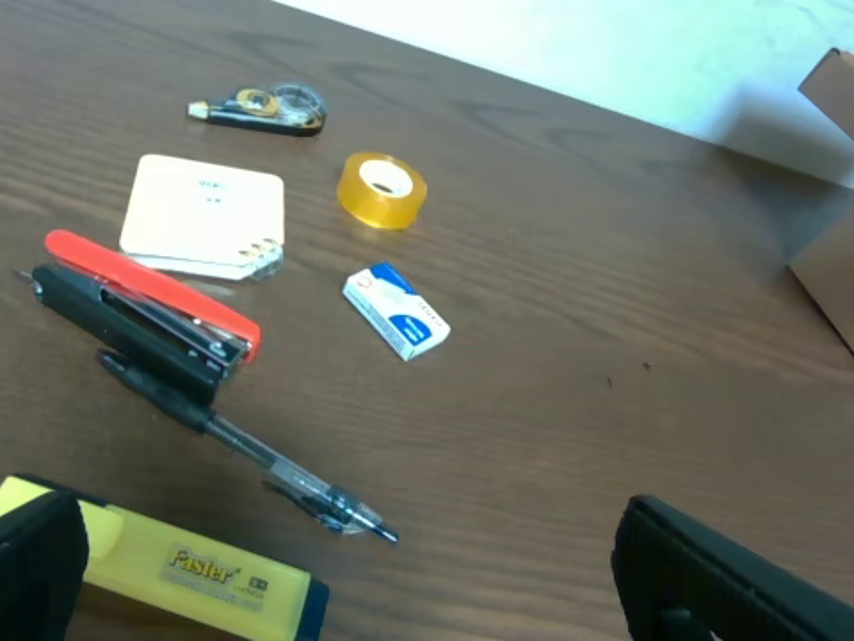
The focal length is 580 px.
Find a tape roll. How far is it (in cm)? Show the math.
Location: (383, 189)
Opposite edges: (344, 173), (419, 210)
Span in the image = √((419 − 344)² + (210 − 173)²) = 84 px
True span ≈ 5.2 cm
Distance = focal length × true span / span in the image = 580 × 5.2 / 84 = 35.9 cm
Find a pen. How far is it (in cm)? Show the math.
Location: (319, 497)
Opposite edges: (99, 350), (368, 530)
Span in the image = √((368 − 99)² + (530 − 350)²) = 324 px
True span ≈ 13.4 cm
Distance = focal length × true span / span in the image = 580 × 13.4 / 324 = 24.0 cm
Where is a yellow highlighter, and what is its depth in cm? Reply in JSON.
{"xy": [196, 577], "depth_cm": 19.1}
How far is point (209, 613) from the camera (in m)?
0.187
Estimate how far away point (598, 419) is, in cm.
31.3
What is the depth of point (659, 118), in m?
0.636
